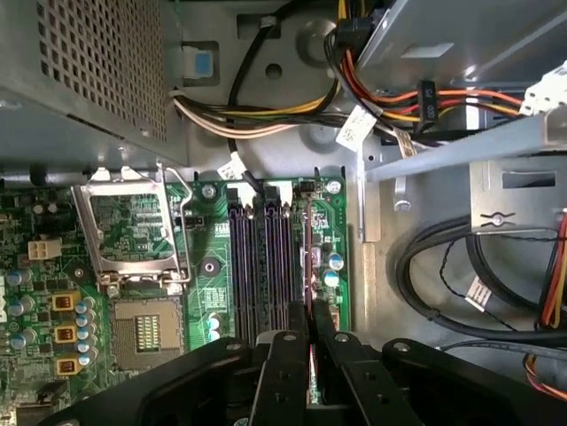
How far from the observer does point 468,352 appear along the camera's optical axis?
221mm

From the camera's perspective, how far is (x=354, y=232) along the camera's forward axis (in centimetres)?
21.4

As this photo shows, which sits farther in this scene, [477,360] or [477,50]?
[477,360]

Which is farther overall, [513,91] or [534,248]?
[534,248]

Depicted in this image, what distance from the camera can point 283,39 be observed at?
0.684 feet

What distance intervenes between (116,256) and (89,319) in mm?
38

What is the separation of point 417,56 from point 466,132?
62 mm

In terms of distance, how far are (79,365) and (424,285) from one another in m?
0.212

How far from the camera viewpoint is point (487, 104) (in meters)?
0.187

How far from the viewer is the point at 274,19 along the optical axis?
20.4 centimetres

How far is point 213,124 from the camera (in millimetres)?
192

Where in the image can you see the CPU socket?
(134, 231)

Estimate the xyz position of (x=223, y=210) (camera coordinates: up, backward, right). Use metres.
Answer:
(0.004, -0.202, -0.035)

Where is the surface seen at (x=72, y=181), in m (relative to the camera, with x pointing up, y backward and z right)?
(0.021, -0.202, -0.124)

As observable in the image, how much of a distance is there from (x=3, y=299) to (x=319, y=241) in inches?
7.25

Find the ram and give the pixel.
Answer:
(306, 253)

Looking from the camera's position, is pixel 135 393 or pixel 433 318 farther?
pixel 433 318

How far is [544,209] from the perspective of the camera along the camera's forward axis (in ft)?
0.539

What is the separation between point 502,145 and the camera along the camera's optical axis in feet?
0.270
